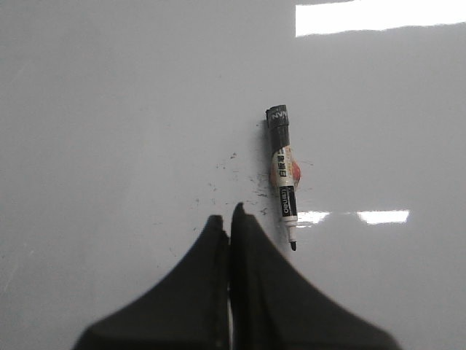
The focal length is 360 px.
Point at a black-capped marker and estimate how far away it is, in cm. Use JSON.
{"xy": [283, 171], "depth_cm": 33.3}
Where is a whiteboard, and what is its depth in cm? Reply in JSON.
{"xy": [110, 109], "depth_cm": 38.6}
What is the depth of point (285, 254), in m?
0.343
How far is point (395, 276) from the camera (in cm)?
33.3
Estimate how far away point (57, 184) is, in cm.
37.0
